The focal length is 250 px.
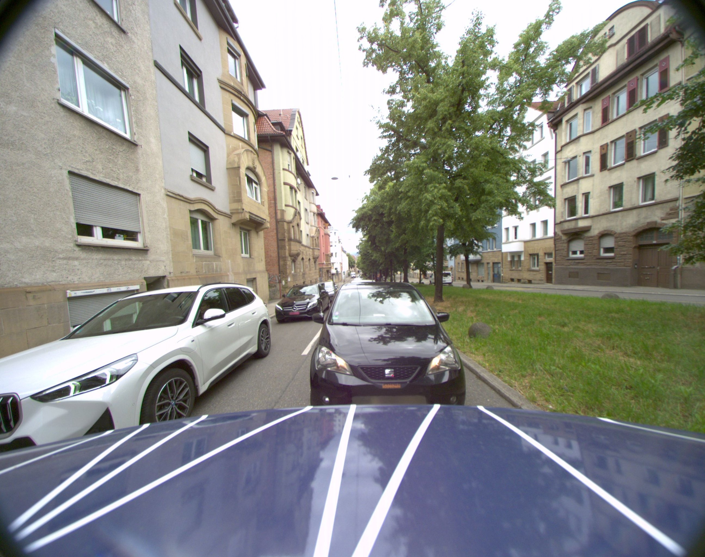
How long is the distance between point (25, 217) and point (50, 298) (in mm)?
1674

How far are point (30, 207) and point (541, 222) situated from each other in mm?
32422

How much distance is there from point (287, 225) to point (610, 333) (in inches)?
868

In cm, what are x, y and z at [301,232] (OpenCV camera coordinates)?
(-545, -503, 2558)

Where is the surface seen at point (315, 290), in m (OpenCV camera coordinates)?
(-1.76, 0.41, 11.35)

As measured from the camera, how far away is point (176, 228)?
9.12 m

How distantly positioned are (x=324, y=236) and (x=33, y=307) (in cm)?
4383

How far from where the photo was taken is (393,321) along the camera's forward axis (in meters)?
3.76

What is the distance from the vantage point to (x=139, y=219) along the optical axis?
7.60 metres

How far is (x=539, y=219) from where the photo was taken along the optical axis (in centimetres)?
2498

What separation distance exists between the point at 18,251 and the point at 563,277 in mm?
30785

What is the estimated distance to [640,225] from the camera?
52.8 feet

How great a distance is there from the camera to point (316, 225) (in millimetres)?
36077

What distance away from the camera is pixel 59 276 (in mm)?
5486

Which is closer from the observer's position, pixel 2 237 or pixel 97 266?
pixel 2 237

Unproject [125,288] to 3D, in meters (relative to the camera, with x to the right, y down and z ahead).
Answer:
(-6.39, 0.21, 6.92)

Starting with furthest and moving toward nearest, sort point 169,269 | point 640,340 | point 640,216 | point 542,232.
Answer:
point 542,232
point 640,216
point 169,269
point 640,340

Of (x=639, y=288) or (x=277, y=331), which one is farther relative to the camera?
(x=639, y=288)

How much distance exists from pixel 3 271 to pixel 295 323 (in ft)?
23.0

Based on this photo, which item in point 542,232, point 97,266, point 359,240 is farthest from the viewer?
point 359,240

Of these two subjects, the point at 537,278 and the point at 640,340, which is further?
the point at 537,278

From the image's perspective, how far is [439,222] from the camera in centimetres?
866

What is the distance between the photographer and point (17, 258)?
4839mm
